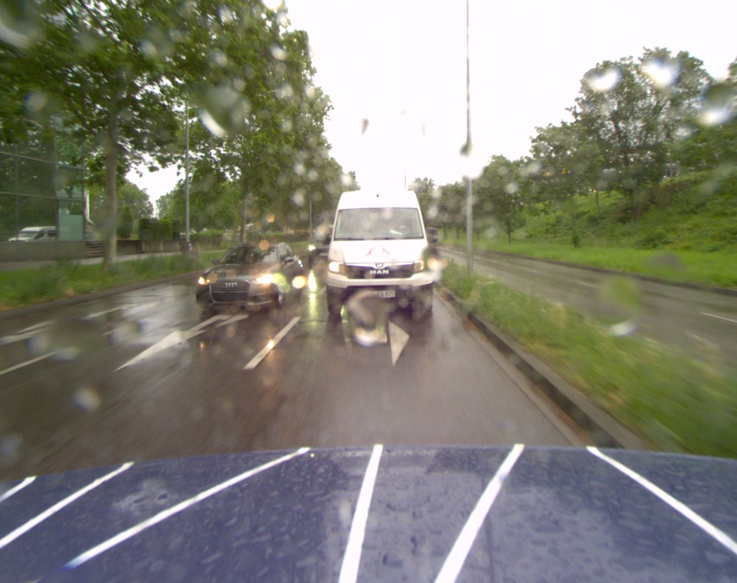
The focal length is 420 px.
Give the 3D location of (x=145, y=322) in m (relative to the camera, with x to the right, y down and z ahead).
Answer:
(-4.41, 0.57, 8.55)

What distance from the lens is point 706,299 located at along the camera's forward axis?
1221 centimetres

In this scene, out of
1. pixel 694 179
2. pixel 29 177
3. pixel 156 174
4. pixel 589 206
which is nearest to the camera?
pixel 156 174

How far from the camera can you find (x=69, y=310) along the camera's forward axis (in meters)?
10.4

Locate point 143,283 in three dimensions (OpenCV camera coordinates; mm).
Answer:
(-7297, -327, 13896)

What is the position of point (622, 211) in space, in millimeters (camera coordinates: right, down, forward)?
(21967, -6894, 34619)

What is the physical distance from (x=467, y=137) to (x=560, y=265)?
44.6ft

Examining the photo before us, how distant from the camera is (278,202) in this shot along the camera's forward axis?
135ft

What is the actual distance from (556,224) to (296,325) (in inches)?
1737

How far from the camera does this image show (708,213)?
25.0 meters

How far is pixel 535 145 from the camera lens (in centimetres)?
3032

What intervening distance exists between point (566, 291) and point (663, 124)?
74.6ft

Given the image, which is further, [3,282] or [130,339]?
[3,282]

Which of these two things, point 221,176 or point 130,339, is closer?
point 130,339

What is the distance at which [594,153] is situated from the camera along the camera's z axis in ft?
85.3

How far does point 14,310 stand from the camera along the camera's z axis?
30.3 feet

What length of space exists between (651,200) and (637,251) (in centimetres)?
1214

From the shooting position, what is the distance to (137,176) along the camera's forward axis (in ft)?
60.4

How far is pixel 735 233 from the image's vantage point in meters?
20.0

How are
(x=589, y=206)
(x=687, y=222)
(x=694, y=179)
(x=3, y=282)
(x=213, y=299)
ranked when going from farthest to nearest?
(x=589, y=206), (x=694, y=179), (x=687, y=222), (x=3, y=282), (x=213, y=299)

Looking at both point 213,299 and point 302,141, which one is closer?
point 213,299

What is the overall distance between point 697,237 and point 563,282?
13.2 m

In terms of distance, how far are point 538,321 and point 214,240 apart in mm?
44874
